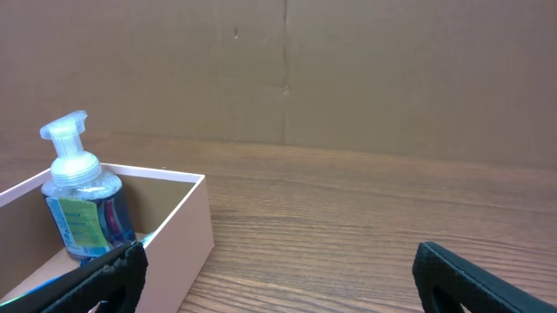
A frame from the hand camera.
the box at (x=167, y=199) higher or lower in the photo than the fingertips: higher
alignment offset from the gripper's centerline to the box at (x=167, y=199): 0.132 metres to the left, then 0.118 metres down
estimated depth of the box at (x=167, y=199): 0.338 metres
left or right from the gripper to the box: left
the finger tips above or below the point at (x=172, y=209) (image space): below
